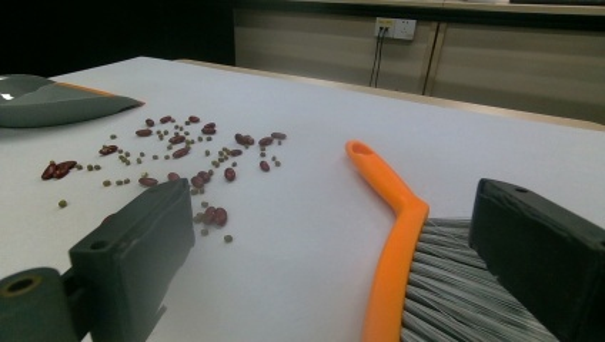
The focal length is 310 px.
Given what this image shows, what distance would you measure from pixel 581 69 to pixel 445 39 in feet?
1.63

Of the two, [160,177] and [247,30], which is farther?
[247,30]

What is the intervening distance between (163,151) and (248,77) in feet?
0.86

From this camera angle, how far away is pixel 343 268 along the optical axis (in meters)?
0.18

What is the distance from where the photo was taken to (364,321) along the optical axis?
14.6 centimetres

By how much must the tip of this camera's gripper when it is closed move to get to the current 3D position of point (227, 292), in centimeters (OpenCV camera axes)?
(-4.8, 5.8, 5.1)

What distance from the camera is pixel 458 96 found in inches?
55.21

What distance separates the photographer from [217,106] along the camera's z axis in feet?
1.32

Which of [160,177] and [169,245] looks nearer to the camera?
[169,245]

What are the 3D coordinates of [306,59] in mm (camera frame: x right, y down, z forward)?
(22, -565, 1573)

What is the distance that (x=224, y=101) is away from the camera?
0.41 meters

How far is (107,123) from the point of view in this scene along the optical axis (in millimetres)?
351

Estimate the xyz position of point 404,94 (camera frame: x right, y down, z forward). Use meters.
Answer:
(0.169, -0.124, 0.509)

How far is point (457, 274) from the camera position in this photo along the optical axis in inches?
6.52

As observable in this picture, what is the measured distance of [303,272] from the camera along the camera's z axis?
0.17 m

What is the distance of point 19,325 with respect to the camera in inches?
1.79

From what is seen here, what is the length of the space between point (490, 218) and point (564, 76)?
1515 mm

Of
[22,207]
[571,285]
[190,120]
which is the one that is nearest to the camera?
[571,285]

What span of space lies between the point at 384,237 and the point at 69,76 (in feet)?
1.90

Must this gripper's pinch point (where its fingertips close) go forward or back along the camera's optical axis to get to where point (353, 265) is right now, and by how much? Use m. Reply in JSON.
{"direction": "forward", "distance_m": 0.067}

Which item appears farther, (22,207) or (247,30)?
(247,30)

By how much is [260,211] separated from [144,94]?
325mm

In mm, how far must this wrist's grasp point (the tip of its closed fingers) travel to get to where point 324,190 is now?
131

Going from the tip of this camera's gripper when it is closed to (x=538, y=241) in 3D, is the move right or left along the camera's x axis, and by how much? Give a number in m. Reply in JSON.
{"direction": "right", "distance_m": 0.045}

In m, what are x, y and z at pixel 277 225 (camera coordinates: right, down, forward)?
(-0.016, 0.037, 0.207)

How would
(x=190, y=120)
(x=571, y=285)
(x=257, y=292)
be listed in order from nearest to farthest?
(x=571, y=285), (x=257, y=292), (x=190, y=120)

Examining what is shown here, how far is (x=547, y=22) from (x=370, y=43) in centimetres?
66.0
